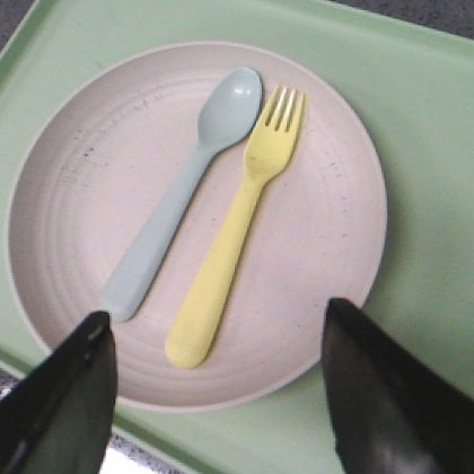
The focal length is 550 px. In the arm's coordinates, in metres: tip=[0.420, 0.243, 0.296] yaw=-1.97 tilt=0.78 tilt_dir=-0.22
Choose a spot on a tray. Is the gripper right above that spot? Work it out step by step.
Tray: at (471, 122)
Spot straight below the gripper: (290, 395)
Error right in the picture ≈ 0.109 m
Error up in the picture ≈ 0.138 m
Picture right, in the arm's axes = (cos(yaw), sin(yaw)) = (cos(-1.97), sin(-1.97)) = (-0.389, -0.921)
Picture up, in the arm's axes = (-sin(yaw), cos(yaw)) = (0.921, -0.389)
Move = error right × picture right + error up × picture up = 0.109 × (-0.389, -0.921) + 0.138 × (0.921, -0.389) = (0.085, -0.154) m
Target = tip + move = (0.420, 0.243) + (0.085, -0.154) = (0.505, 0.089) m
Length of the move = √(0.085² + (-0.154)²) = 0.176 m
Lined up (within 0.02 m)? 0.176 ≥ 0.02, so no
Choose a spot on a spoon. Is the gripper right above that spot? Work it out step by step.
Spoon: at (228, 116)
Spot straight below the gripper: (290, 395)
Error right in the picture ≈ -0.024 m
Error up in the picture ≈ 0.152 m
Picture right, in the arm's axes = (cos(yaw), sin(yaw)) = (cos(-1.97), sin(-1.97)) = (-0.389, -0.921)
Picture up, in the arm's axes = (-sin(yaw), cos(yaw)) = (0.921, -0.389)
Move = error right × picture right + error up × picture up = -0.024 × (-0.389, -0.921) + 0.152 × (0.921, -0.389) = (0.149, -0.037) m
Target = tip + move = (0.420, 0.243) + (0.149, -0.037) = (0.569, 0.206) m
Length of the move = √(0.149² + (-0.037)²) = 0.154 m
Lined up (within 0.02 m)? 0.154 ≥ 0.02, so no
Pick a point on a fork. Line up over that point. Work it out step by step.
Fork: at (273, 139)
Spot straight below the gripper: (290, 395)
Error right in the picture ≈ 0.001 m
Error up in the picture ≈ 0.137 m
Picture right, in the arm's axes = (cos(yaw), sin(yaw)) = (cos(-1.97), sin(-1.97)) = (-0.389, -0.921)
Picture up, in the arm's axes = (-sin(yaw), cos(yaw)) = (0.921, -0.389)
Move = error right × picture right + error up × picture up = 0.001 × (-0.389, -0.921) + 0.137 × (0.921, -0.389) = (0.126, -0.054) m
Target = tip + move = (0.420, 0.243) + (0.126, -0.054) = (0.546, 0.189) m
Length of the move = √(0.126² + (-0.054)²) = 0.137 m
Lined up to begin with (within 0.02 m)? 0.137 ≥ 0.02, so no
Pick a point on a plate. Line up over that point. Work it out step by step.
Plate: at (102, 163)
Spot straight below the gripper: (290, 395)
Error right in the picture ≈ -0.102 m
Error up in the picture ≈ 0.133 m
Picture right, in the arm's axes = (cos(yaw), sin(yaw)) = (cos(-1.97), sin(-1.97)) = (-0.389, -0.921)
Picture up, in the arm's axes = (-sin(yaw), cos(yaw)) = (0.921, -0.389)
Move = error right × picture right + error up × picture up = -0.102 × (-0.389, -0.921) + 0.133 × (0.921, -0.389) = (0.162, 0.042) m
Target = tip + move = (0.420, 0.243) + (0.162, 0.042) = (0.582, 0.285) m
Length of the move = √(0.162² + 0.042²) = 0.167 m
Lined up to begin with (within 0.02 m)? 0.167 ≥ 0.02, so no
